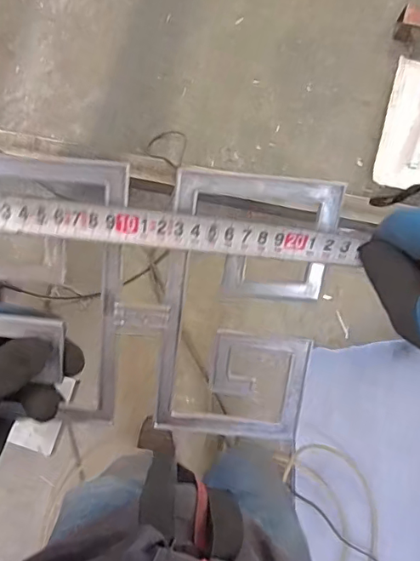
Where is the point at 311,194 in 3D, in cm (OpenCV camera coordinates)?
(5.9, -5.1, 29.7)

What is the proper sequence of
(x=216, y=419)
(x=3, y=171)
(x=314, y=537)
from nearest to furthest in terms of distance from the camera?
(x=3, y=171)
(x=216, y=419)
(x=314, y=537)

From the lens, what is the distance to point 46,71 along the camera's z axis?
5.292 feet

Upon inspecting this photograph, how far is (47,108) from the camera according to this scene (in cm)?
159.2

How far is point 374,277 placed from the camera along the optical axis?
0.966 ft

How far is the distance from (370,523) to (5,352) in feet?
4.523

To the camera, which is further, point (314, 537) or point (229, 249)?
point (314, 537)

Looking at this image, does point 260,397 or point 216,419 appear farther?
point 260,397

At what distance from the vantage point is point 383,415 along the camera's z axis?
144.7 cm

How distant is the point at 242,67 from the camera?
5.511 ft

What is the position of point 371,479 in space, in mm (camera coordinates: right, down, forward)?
(454, 568, 1448)

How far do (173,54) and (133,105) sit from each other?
0.226 metres

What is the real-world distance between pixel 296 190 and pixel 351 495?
4.338 ft

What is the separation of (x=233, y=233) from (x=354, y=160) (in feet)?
4.696

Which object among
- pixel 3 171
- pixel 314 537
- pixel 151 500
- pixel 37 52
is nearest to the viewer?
pixel 3 171

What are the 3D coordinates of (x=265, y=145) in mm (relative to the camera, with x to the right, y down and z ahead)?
(178, -442, 1639)

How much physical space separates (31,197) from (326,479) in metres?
1.348

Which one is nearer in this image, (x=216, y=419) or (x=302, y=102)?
(x=216, y=419)

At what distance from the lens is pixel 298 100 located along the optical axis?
5.487 ft

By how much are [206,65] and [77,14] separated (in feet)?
1.619

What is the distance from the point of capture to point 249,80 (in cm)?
167.6

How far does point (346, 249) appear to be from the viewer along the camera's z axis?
0.307 m

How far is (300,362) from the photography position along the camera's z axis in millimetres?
329
